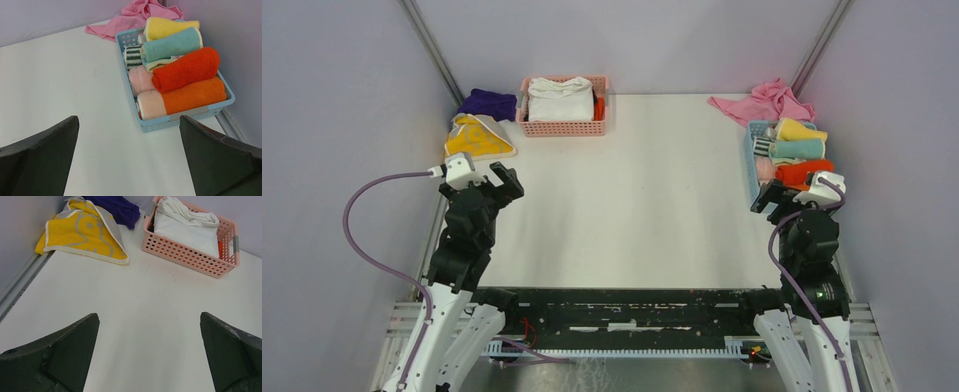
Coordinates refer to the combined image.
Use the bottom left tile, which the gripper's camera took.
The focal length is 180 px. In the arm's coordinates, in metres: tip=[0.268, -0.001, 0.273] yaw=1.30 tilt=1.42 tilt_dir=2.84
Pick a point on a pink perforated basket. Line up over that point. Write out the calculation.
Pink perforated basket: pixel (179, 253)
Spot straight below the gripper: (119, 365)
Error right in the image ≈ 0.143 m
Error up in the image ≈ 0.304 m
Image right, in the arm's axes = (cos(yaw), sin(yaw)) = (cos(1.30), sin(1.30)) = (0.267, 0.964)
Image up, in the arm's axes = (-sin(yaw), cos(yaw)) = (-0.964, 0.267)
Move = error right × image right + error up × image up = 0.143 × (0.267, 0.964) + 0.304 × (-0.964, 0.267) = (-0.255, 0.219) m
Goal = tip + move = (0.268, -0.001) + (-0.255, 0.219) = (0.013, 0.218) m
Distance to move = √((-0.255)² + 0.219²) = 0.336 m
Lined up already (within 0.02 m)? 0.336 ≥ 0.02, so no
